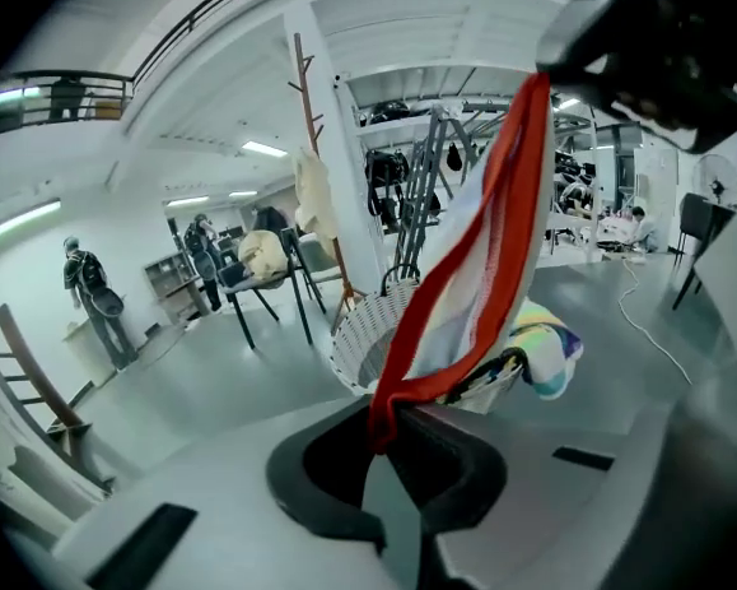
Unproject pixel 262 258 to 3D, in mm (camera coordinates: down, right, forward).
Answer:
(-187, -531, 899)

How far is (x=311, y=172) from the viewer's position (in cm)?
82.3

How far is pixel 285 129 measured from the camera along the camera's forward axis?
2976mm

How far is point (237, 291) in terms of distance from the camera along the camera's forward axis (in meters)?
0.920

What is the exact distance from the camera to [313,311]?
1479 mm

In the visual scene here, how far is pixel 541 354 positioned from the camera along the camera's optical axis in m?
0.214

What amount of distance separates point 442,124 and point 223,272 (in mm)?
1136

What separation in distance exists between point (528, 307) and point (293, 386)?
930mm

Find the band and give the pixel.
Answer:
[479, 264]

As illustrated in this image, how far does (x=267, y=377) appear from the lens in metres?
0.904

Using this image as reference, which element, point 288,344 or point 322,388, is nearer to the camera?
point 322,388

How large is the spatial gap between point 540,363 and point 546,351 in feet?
0.076

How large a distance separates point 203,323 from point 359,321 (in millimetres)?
2452

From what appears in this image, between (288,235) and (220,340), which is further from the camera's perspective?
(220,340)

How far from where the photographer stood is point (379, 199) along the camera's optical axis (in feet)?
4.220

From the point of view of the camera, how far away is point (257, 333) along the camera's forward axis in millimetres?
1363

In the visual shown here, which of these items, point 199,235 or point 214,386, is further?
point 199,235

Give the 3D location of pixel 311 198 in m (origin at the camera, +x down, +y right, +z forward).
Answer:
(-0.462, -0.275, 0.851)
